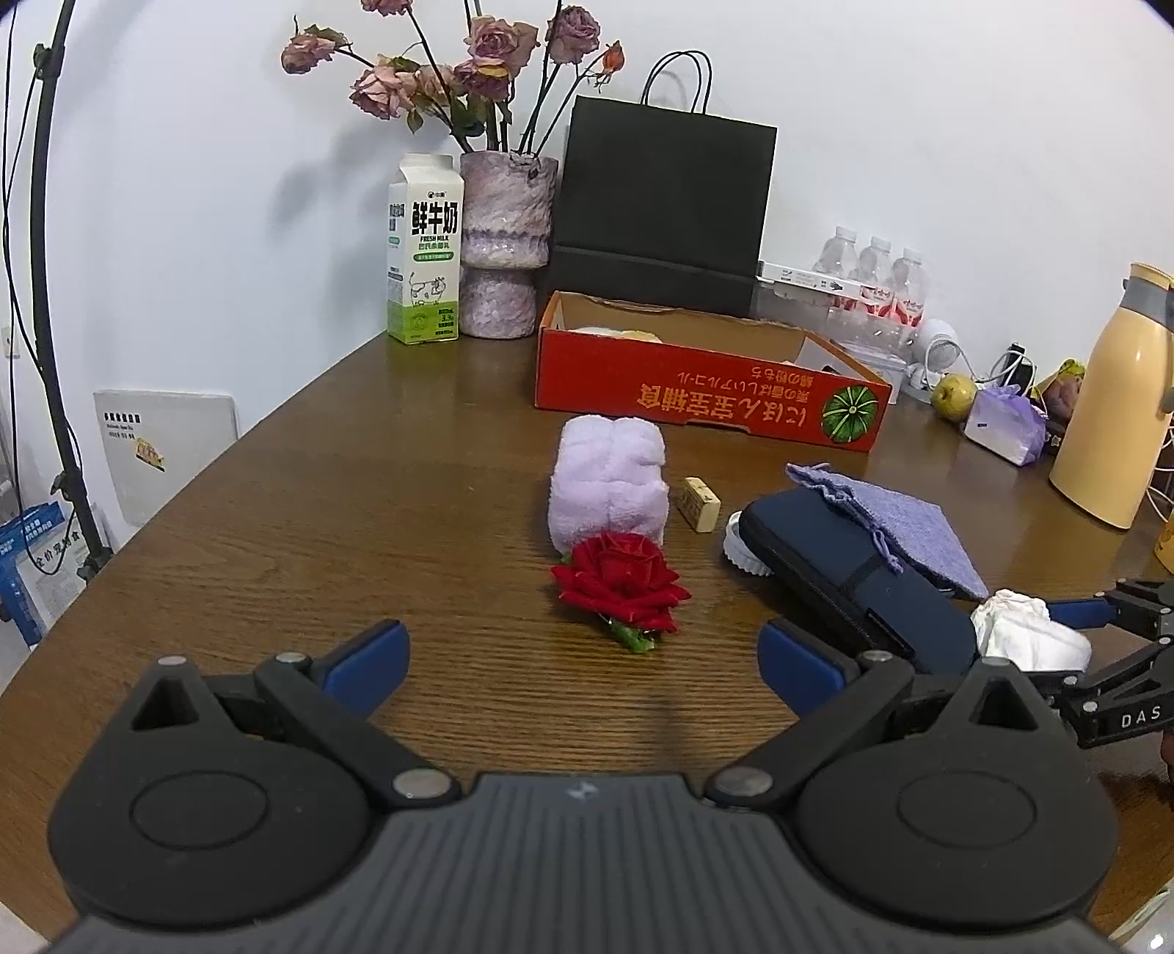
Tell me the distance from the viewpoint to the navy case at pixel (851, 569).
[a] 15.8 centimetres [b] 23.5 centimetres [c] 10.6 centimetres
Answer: b
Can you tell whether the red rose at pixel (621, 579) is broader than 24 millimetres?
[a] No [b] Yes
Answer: b
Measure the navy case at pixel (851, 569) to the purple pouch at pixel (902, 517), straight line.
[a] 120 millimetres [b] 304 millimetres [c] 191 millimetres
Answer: a
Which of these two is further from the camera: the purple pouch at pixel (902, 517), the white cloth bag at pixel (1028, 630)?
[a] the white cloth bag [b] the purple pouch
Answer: b
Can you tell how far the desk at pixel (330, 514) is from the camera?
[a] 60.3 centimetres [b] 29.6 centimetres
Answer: b
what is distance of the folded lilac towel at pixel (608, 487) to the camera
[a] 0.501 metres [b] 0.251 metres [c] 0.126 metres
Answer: b
